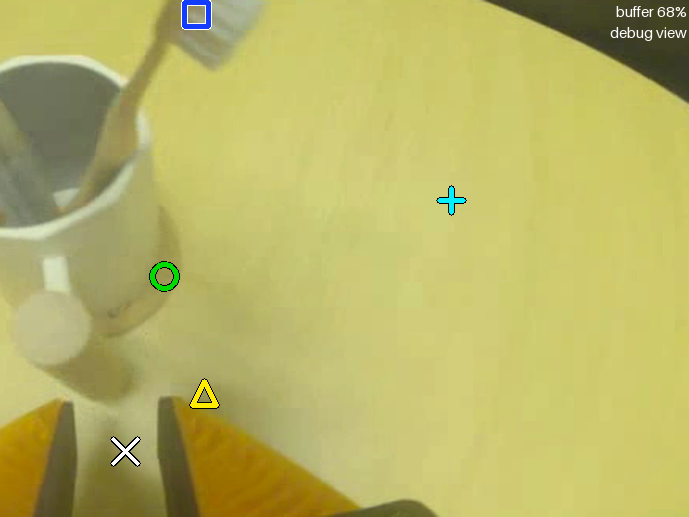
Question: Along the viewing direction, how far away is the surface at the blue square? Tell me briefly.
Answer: I'd estimate 3.0 inches.

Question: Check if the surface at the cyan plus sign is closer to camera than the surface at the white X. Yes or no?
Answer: no

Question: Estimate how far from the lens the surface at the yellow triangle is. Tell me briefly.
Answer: Depth: 8.2 inches.

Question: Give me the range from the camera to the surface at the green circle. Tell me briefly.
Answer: Depth: 8.6 inches.

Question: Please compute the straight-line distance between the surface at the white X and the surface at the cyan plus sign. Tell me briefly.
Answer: ~8.8 inches

